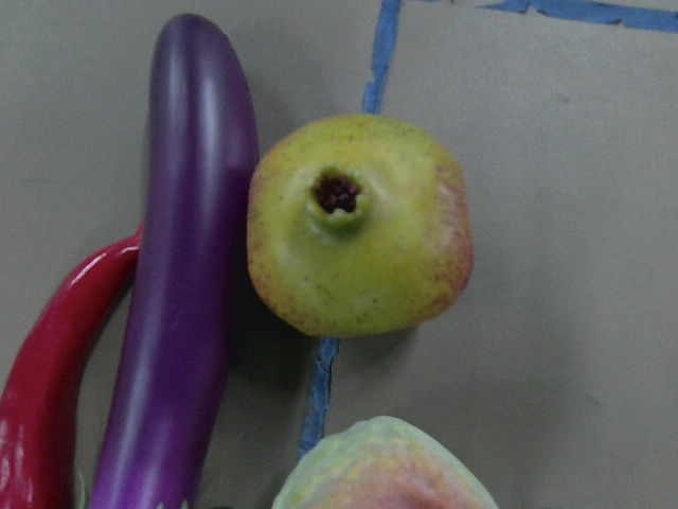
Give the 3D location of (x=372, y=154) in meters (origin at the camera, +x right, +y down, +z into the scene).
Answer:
(0.009, -0.027, 0.134)

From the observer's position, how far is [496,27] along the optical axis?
0.214 m

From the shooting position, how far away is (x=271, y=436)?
0.196 metres

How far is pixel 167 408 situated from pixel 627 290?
0.594 ft

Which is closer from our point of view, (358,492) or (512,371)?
(358,492)

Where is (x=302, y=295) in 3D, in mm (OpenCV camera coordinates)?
(-11, 12, 136)

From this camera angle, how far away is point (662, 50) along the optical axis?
208 millimetres

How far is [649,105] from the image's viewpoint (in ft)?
0.673

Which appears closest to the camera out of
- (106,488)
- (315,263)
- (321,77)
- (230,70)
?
(315,263)

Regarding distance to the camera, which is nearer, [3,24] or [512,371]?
[512,371]

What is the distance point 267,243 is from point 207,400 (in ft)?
0.235

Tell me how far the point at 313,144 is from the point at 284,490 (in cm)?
11.2

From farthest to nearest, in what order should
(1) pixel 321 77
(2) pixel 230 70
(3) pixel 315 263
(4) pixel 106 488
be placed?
1. (1) pixel 321 77
2. (2) pixel 230 70
3. (4) pixel 106 488
4. (3) pixel 315 263

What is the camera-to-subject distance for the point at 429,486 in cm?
14.3

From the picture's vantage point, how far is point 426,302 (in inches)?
5.39

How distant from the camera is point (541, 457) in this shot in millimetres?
190

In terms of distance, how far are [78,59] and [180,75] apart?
7.4cm

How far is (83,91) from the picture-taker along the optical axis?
222 mm

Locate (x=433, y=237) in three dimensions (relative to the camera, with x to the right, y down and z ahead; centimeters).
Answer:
(2.5, -0.4, 13.2)

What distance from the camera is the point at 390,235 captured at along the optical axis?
0.422 feet

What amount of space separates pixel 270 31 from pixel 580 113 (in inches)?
5.49

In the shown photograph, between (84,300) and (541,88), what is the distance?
0.678 ft

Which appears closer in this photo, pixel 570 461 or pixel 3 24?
pixel 570 461
